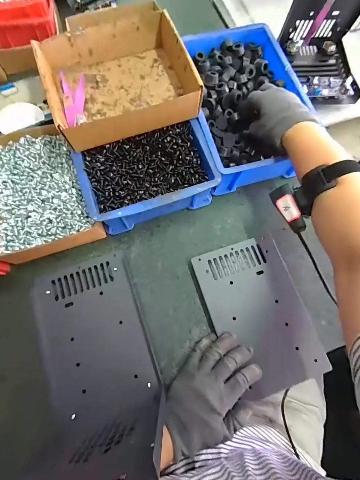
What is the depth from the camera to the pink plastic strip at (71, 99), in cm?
37.6
